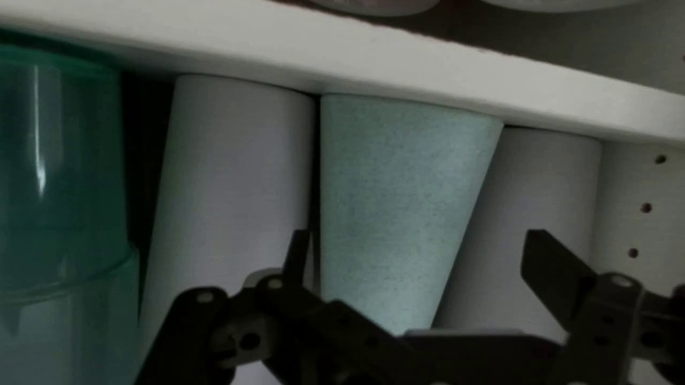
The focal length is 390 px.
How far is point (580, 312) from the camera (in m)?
0.094
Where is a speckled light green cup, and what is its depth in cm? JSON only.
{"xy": [408, 150], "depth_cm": 15.7}
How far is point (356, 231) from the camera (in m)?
0.173
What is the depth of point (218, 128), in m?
0.176
